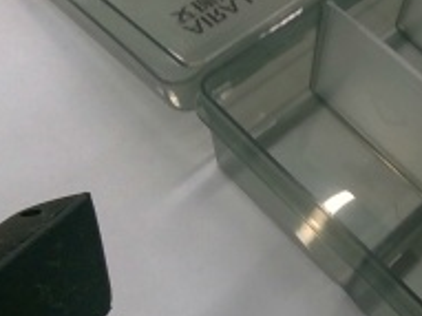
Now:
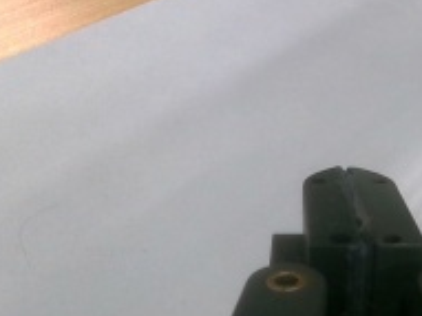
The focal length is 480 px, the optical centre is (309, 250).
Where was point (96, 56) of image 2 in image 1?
out of view
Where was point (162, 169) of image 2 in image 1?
out of view
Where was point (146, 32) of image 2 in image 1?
out of view
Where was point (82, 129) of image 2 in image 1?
out of view
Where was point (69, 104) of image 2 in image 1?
out of view
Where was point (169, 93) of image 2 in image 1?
out of view
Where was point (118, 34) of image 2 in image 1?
out of view
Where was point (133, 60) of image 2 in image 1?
out of view
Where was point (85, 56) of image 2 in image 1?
out of view
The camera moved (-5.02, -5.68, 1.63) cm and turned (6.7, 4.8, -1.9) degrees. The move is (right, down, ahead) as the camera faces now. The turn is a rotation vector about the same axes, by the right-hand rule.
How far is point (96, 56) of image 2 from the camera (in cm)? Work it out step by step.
Match in image 1: out of view, so can't triangulate
Estimated depth ≈ 19.2 cm
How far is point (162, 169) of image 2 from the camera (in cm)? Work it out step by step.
Match in image 1: out of view, so can't triangulate
Estimated depth ≈ 17.4 cm
